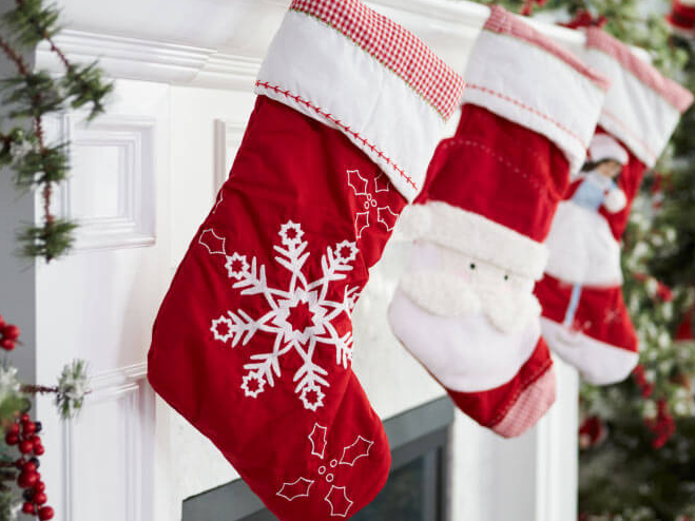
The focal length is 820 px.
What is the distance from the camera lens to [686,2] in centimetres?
251

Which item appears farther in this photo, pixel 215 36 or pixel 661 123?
pixel 661 123

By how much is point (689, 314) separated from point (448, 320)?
62.8 inches

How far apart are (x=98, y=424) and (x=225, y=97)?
44cm

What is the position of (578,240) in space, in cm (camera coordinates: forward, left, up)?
(153, -44, 4)

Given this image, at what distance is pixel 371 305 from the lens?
55.9 inches

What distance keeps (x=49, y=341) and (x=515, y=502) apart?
1412mm

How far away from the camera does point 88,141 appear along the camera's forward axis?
0.84 meters

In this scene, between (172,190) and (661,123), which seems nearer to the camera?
(172,190)

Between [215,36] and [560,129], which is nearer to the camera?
[215,36]

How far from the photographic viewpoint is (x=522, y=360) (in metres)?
1.30

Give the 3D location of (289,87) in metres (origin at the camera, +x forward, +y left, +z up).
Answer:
(0.88, 0.06, 0.19)

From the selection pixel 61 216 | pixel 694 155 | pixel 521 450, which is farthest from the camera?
pixel 694 155

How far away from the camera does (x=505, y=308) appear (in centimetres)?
122

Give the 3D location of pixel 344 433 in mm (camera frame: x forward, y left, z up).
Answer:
(930, 3, -195)

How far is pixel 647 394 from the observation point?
2.28 metres

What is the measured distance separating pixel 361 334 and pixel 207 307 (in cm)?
57

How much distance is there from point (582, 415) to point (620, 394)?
0.63ft

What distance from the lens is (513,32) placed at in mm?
1237

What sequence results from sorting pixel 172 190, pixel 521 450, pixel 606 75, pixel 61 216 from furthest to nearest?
1. pixel 521 450
2. pixel 606 75
3. pixel 172 190
4. pixel 61 216

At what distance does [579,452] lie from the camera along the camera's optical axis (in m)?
3.10

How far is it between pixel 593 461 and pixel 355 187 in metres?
2.37

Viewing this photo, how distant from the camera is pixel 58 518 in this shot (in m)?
0.86
